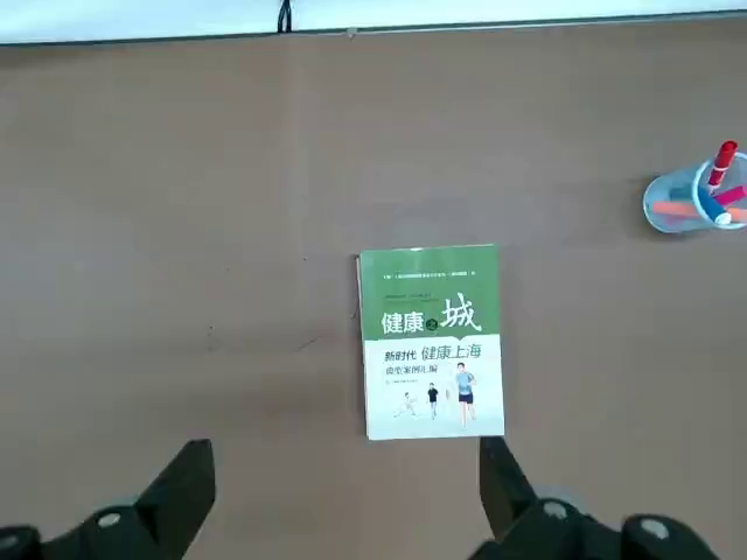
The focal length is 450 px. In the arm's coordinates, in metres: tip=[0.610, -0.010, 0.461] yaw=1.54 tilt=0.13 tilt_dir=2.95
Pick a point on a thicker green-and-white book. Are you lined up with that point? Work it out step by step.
Thicker green-and-white book: at (432, 338)
Going straight down, the gripper lands at: (362, 328)
Error right in the picture: about 0.087 m
Error up in the picture: about -0.014 m
Picture right, in the arm's axes = (cos(yaw), sin(yaw)) = (cos(1.54), sin(1.54)) = (0.031, 1.000)
Picture up, in the arm's axes = (-sin(yaw), cos(yaw)) = (-1.000, 0.031)
Move = error right * picture right + error up * picture up = 0.087 * (0.031, 1.000) + (-0.014) * (-1.000, 0.031) = (0.017, 0.087) m
Goal = tip + move = (0.610, -0.010) + (0.017, 0.087) = (0.627, 0.077) m
Length of the move = sqrt(0.017^2 + 0.087^2) = 0.089 m
Lined up (within 0.02 m)? 0.089 >= 0.02, so no
